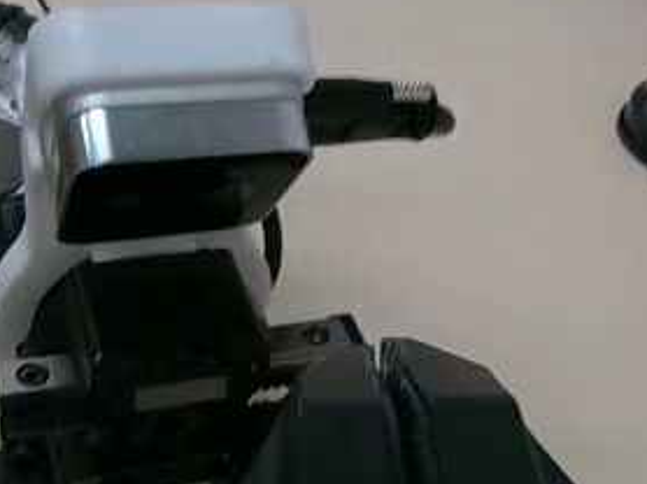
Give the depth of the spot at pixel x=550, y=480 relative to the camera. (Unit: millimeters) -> 71 millimeters.
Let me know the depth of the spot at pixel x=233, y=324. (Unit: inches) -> 6.9 inches.
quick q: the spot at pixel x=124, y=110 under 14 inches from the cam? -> Yes.
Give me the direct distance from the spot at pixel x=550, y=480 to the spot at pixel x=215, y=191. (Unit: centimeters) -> 9.8 centimeters.
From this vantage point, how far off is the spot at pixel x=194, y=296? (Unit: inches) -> 6.9 inches.
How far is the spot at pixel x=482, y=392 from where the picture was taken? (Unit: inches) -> 3.0 inches.
